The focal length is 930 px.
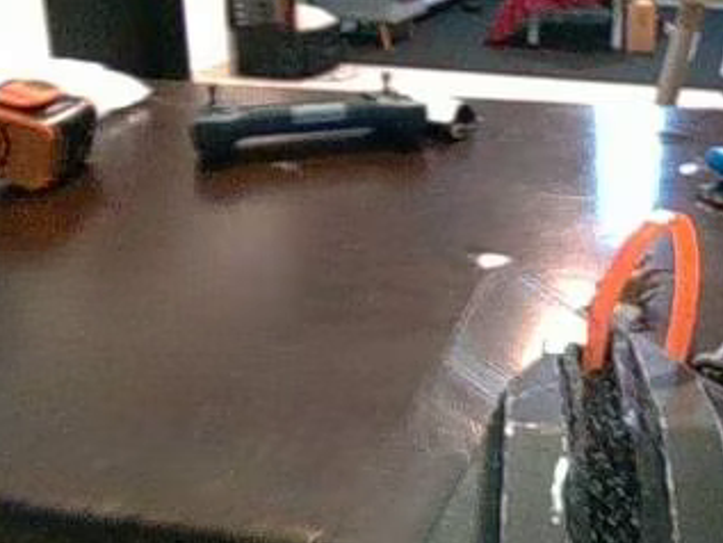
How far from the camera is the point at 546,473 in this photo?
0.277 ft

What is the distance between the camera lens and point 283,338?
517 mm

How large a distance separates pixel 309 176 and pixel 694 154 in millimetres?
340

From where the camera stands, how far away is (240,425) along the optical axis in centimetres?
43.5

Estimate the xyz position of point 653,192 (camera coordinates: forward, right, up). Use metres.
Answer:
(0.716, 0.229, 0.062)

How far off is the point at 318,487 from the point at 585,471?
310 mm

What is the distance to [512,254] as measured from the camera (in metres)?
0.61

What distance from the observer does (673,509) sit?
0.257ft

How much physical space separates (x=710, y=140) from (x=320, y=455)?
0.58m

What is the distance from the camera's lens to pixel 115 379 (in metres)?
0.48

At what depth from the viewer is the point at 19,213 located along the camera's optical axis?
72.1 centimetres

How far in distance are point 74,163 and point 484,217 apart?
35.6 centimetres

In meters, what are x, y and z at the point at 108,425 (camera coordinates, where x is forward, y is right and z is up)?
(0.440, -0.113, -0.068)

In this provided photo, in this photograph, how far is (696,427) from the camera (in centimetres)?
8.8

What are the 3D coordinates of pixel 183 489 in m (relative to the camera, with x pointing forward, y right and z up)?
(0.390, -0.070, -0.086)

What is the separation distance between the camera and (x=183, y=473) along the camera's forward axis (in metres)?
0.40
